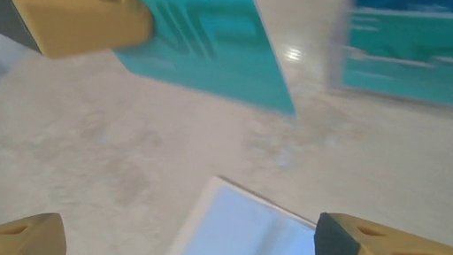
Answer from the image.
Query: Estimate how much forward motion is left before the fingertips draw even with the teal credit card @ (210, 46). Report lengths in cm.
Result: In the gripper's forward direction, the gap from the tips to the teal credit card @ (210, 46) measures 3.0 cm.
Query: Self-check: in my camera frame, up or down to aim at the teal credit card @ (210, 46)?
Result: Seen from the hand camera, aiming at the teal credit card @ (210, 46) calls for a shift up.
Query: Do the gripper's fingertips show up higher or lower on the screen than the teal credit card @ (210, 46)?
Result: The gripper's fingertips are lower in the photo.
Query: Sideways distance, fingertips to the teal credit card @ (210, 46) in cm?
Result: Measured sideways from the fingers, the position of the teal credit card @ (210, 46) is 0.5 cm right.
